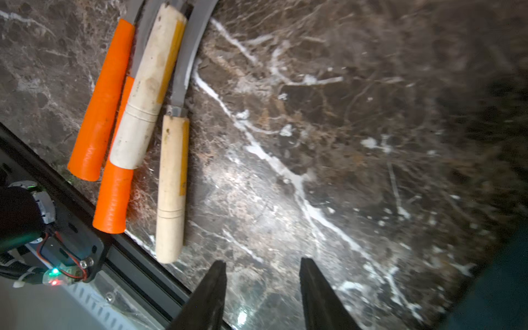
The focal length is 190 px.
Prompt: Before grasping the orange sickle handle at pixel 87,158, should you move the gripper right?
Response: No

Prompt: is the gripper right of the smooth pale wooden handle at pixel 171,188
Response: Yes

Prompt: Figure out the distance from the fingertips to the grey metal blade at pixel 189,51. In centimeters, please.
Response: 16.3

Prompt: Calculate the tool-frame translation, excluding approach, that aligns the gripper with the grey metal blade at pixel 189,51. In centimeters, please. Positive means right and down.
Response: -6.3, -9.8

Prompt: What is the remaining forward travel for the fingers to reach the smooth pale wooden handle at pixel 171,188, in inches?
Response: 2.8

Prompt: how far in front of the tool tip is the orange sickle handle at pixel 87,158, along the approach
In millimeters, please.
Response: 97

